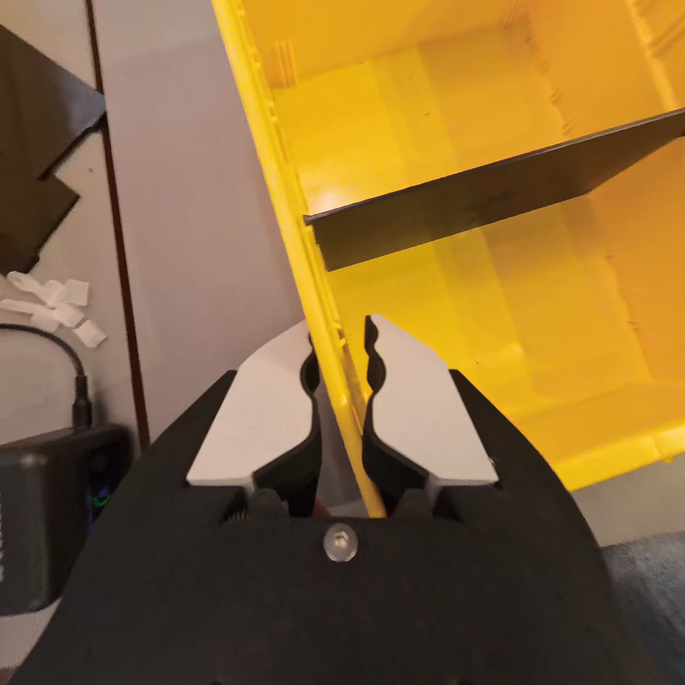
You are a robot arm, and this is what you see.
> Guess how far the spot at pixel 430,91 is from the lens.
19.3 centimetres
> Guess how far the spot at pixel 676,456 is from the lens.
18.9 centimetres
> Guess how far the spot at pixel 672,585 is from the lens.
19.6 centimetres
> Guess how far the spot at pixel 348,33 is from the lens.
17.5 centimetres
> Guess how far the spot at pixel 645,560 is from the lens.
20.3 centimetres
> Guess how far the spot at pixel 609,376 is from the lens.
18.7 centimetres
